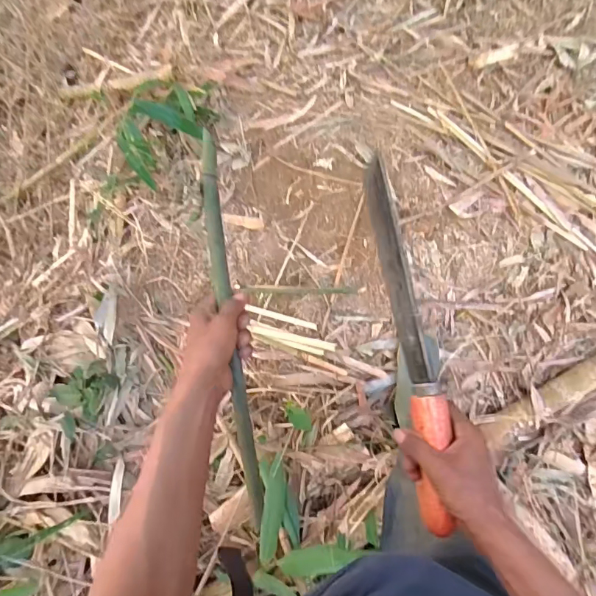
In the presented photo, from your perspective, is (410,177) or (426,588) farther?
(410,177)

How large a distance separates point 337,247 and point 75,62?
1.954 metres

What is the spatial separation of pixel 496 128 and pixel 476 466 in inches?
47.33

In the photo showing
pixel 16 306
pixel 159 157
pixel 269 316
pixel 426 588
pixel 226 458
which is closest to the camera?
pixel 426 588

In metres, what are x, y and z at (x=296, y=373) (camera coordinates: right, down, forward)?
(-0.003, 0.186, 1.111)

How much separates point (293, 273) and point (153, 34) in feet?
4.393

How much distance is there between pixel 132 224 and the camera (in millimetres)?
1336

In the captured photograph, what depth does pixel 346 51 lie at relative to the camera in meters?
1.497

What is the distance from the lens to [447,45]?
4.679 feet

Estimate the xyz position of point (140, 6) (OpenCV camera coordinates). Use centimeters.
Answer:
(-71.0, -131.2, 202.7)

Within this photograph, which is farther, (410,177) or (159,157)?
(159,157)

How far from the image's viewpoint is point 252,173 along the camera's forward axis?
1348 millimetres

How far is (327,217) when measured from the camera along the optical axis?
122.7cm

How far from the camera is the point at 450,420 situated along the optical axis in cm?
43.4

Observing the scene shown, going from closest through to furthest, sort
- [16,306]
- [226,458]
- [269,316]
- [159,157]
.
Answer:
1. [226,458]
2. [269,316]
3. [159,157]
4. [16,306]

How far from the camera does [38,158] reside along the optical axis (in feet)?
7.896

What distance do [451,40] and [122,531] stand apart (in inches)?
62.63

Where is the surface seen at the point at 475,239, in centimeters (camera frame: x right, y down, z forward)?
(48.2, -15.9, 122.3)

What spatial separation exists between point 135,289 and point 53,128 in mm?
1704

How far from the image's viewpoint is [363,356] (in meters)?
1.161

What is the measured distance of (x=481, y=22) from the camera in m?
1.479

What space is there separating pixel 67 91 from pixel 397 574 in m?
2.571

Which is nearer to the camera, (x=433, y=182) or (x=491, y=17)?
(x=433, y=182)
